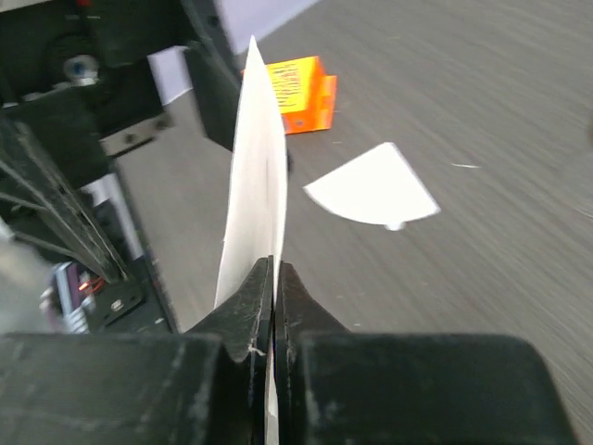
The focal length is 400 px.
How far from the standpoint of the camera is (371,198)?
470 mm

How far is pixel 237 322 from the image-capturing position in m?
0.086

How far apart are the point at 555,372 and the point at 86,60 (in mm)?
403

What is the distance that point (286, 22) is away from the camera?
2.289 feet

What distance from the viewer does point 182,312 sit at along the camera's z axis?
1.551 feet

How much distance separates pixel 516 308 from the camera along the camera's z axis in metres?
0.367

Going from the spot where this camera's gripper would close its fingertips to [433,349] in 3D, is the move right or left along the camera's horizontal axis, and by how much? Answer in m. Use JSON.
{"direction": "right", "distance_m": 0.020}

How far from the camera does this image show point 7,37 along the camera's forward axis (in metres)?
0.172

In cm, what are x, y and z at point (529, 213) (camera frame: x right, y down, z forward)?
(23.2, -0.9, 40.5)

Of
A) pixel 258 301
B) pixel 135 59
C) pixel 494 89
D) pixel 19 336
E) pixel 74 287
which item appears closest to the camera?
pixel 19 336

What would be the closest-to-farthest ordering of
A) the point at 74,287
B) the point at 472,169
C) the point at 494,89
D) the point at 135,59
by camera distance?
the point at 135,59, the point at 472,169, the point at 494,89, the point at 74,287

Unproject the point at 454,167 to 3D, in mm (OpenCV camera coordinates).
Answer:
(177, -62, 456)

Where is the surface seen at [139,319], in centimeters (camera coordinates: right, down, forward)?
(-19.3, 11.9, 48.2)

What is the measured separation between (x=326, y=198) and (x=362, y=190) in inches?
1.74

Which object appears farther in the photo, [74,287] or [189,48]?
[74,287]

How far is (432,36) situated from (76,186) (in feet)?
1.750

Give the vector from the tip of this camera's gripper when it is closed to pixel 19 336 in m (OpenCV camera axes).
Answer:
(-0.015, -0.008, -0.116)

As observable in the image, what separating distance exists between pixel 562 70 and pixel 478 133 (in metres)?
0.125

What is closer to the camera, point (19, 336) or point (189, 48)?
point (19, 336)

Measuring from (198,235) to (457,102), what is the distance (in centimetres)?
36.7

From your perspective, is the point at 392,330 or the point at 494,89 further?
the point at 494,89

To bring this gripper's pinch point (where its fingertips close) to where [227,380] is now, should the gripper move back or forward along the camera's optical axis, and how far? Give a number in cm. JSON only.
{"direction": "back", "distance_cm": 10.7}

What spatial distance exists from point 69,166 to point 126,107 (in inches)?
1.88

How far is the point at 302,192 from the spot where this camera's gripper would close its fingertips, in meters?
0.361

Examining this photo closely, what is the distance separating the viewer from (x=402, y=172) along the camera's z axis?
474 mm

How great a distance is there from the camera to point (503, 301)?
1.222ft

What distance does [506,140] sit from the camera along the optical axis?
0.454 metres
